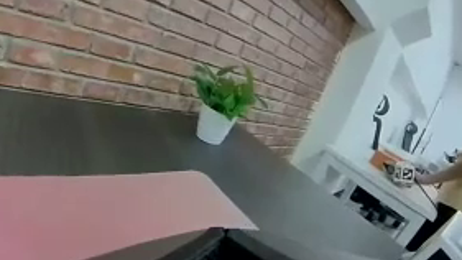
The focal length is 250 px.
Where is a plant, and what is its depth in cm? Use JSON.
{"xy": [222, 92], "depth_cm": 66.2}
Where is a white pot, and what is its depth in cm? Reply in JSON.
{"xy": [214, 125], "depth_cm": 65.7}
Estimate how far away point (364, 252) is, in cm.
44.4
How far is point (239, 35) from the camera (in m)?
0.83
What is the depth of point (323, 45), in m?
1.17
